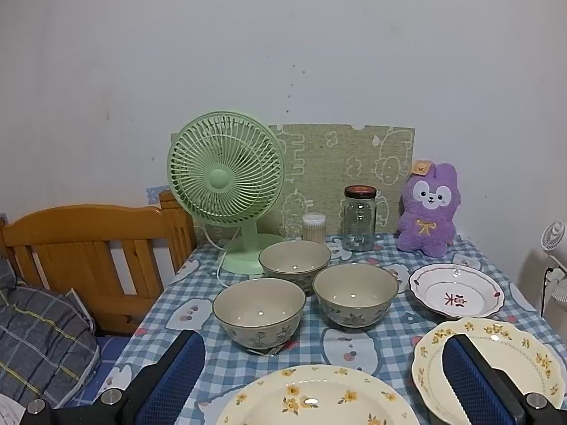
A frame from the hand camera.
- If this photo were flipped horizontally, left to right, would the purple plush toy at pixel column 430, row 197 be on the left or right side of the green fan at pixel column 223, row 159?
- Left
- If the green fan at pixel column 223, row 159 tows the small jar at pixel column 358, row 219 behind it, which way is the pair heading in the image, right or left?
- Left
